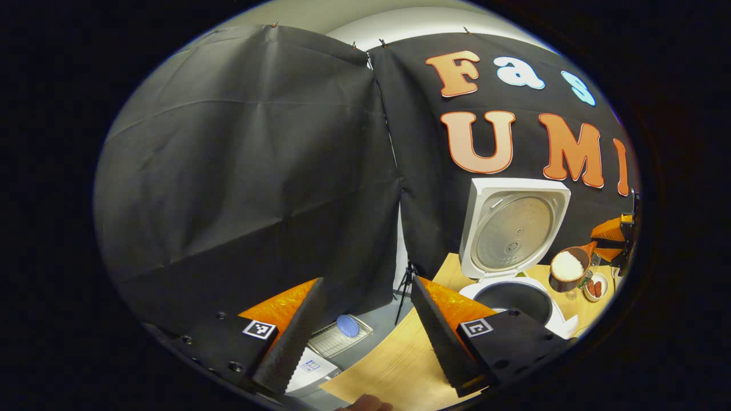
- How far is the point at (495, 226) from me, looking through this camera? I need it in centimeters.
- ~26.5cm
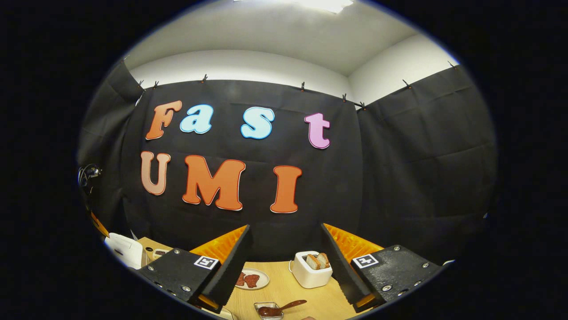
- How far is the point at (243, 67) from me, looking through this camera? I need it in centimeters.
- ~139.5cm
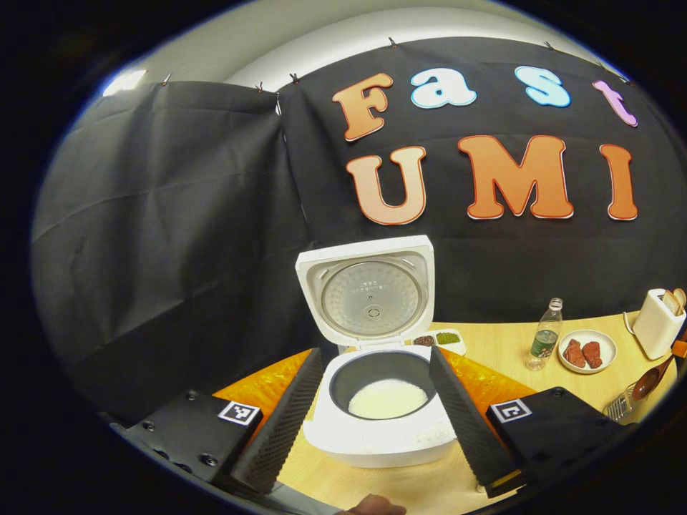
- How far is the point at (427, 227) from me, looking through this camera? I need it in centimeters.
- ~74.5cm
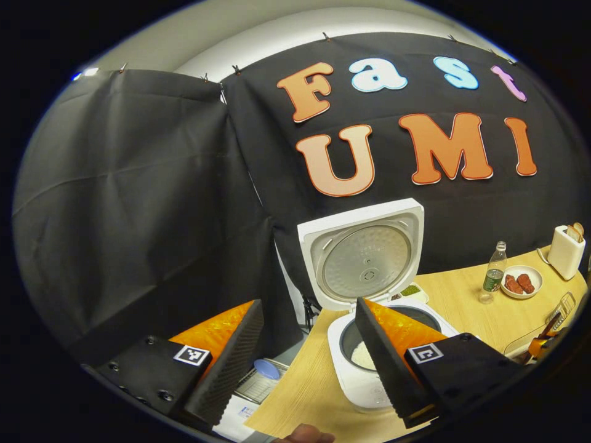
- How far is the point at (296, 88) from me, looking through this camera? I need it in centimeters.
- ~71.7cm
